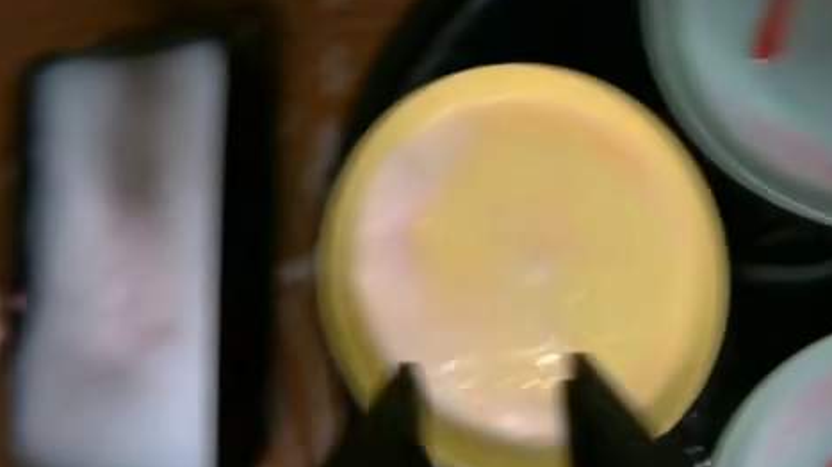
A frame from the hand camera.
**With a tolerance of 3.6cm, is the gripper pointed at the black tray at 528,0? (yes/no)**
no

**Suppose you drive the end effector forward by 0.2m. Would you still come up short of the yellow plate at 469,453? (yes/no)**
no

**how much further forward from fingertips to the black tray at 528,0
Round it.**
Close to 21cm.

